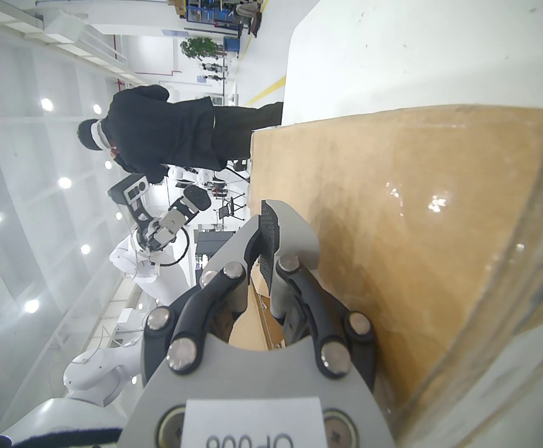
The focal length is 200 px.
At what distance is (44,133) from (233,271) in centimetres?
597.0

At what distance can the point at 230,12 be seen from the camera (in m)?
4.04

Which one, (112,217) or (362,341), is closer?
(362,341)

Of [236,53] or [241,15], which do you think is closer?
[241,15]

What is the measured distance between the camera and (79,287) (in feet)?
14.99

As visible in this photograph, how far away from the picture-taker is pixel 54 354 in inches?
147.87

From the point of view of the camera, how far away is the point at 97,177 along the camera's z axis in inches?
201.47

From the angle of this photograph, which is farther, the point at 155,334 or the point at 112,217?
the point at 112,217

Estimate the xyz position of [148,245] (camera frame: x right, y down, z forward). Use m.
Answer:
(-0.218, 0.057, 0.381)

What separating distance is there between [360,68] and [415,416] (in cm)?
37.2

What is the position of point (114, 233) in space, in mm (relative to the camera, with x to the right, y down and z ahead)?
(-4234, 514, 5663)

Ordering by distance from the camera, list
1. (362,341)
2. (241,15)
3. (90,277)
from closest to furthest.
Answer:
1. (362,341)
2. (241,15)
3. (90,277)

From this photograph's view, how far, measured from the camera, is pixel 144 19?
3.98m

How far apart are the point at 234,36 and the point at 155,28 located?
184.0 centimetres

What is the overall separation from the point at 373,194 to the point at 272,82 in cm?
326.8

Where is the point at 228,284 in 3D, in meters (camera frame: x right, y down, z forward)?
(-0.014, 0.027, 0.078)

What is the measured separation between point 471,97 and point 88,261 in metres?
6.61

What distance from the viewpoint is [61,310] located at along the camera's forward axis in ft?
13.39

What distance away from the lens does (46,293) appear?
3.81 m

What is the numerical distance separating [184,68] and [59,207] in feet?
16.28

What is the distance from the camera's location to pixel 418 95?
0.20 metres

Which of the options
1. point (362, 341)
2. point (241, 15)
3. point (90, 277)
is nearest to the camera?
point (362, 341)

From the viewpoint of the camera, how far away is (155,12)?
13.041ft
